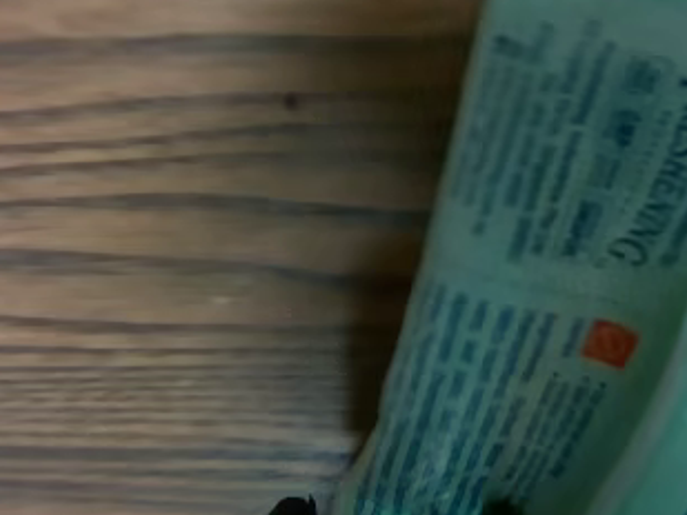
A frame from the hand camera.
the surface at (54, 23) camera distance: 10.2 cm
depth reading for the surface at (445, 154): 9.5 cm
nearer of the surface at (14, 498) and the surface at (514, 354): The surface at (514, 354)
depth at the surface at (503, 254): 8.7 cm
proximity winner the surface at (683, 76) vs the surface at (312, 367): The surface at (683, 76)
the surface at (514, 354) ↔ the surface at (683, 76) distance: 3.8 cm
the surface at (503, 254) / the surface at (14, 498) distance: 9.6 cm
